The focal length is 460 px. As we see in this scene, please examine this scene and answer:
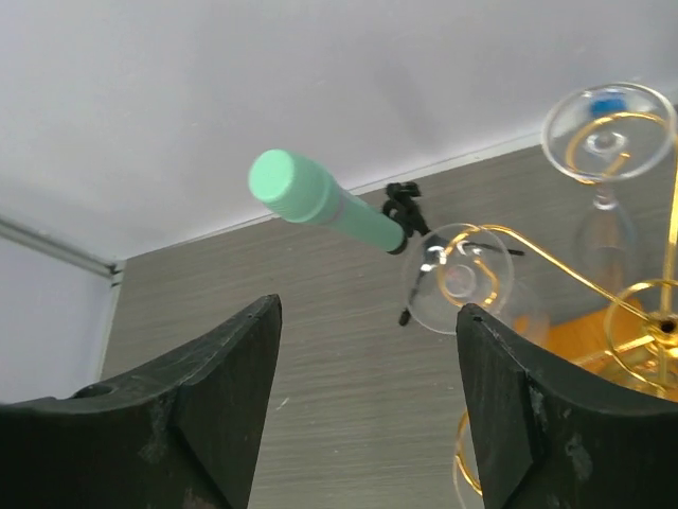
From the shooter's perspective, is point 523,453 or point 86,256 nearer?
point 523,453

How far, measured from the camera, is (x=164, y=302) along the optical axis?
2.971 ft

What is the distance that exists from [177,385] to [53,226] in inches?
38.48

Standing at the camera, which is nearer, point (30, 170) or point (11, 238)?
point (30, 170)

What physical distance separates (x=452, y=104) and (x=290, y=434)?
519 millimetres

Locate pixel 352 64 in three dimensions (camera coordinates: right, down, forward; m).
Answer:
(0.018, -0.236, 0.568)

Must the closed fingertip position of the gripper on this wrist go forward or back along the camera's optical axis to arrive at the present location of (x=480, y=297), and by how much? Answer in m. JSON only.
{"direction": "forward", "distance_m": 0.116}

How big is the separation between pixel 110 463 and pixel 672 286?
270 mm

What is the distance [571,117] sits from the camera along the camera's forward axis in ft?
0.884

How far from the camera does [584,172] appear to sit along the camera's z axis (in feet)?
0.843

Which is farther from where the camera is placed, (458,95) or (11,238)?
(11,238)

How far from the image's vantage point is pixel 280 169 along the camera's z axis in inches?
11.53

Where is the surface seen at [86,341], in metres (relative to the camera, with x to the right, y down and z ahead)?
(-0.523, 0.182, 0.992)

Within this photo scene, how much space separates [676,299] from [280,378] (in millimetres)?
570

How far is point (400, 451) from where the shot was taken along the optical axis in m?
0.575

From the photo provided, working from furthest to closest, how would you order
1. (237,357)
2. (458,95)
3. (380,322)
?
1. (380,322)
2. (458,95)
3. (237,357)

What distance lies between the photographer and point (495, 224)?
633mm

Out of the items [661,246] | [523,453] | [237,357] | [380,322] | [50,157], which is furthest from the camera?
[50,157]

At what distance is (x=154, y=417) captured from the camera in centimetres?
6.7

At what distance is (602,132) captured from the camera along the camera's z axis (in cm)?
25.8

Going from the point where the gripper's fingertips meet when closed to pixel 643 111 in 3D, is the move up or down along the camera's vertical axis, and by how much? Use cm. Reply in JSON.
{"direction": "up", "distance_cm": 9.9}

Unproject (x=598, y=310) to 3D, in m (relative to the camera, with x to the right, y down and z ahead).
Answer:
(0.310, 0.067, 0.522)

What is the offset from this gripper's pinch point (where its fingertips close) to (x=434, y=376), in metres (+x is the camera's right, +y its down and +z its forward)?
(0.117, 0.143, 0.441)

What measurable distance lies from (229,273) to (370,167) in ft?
1.056

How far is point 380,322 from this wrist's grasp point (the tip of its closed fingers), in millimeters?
519

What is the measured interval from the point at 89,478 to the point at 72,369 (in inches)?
41.13

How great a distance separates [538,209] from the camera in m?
0.609
